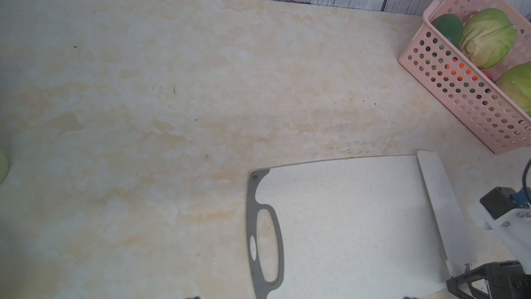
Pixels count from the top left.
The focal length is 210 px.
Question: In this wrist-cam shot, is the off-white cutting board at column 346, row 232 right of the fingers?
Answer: Yes.

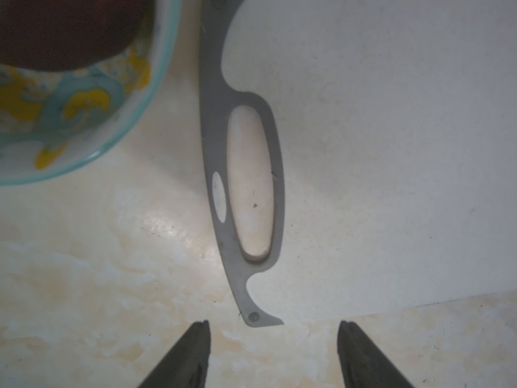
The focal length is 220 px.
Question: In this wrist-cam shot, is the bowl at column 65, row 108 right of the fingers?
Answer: No.

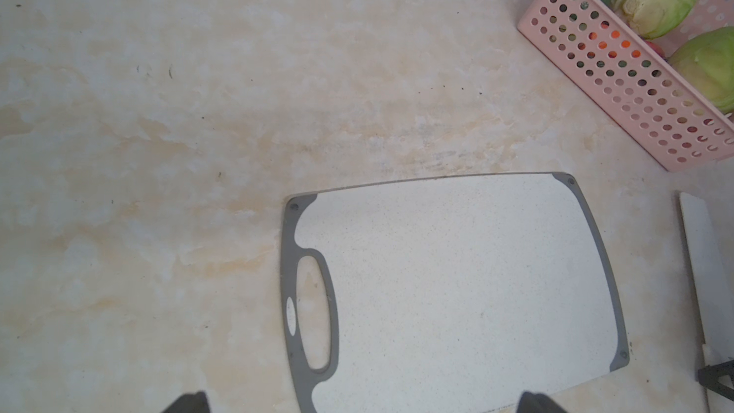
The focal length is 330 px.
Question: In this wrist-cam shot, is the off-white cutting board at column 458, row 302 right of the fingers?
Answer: Yes.

